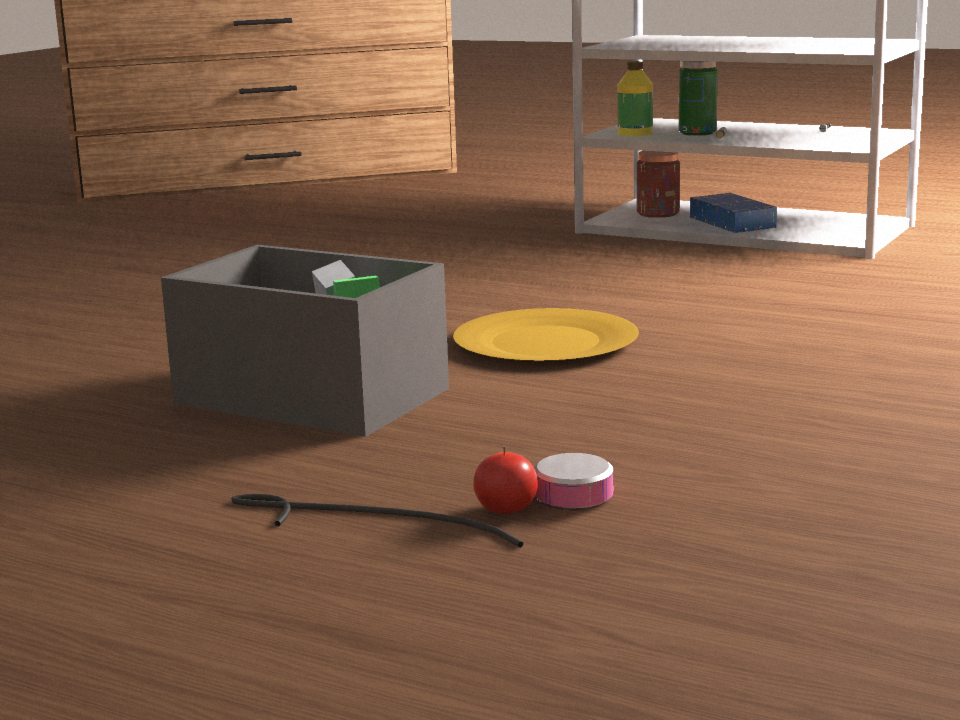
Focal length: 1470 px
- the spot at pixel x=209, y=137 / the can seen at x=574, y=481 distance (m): 2.01
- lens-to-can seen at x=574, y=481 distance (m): 1.53
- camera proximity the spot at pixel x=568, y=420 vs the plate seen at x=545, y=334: spot at pixel x=568, y=420
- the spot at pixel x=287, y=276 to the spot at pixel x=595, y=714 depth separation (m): 0.86
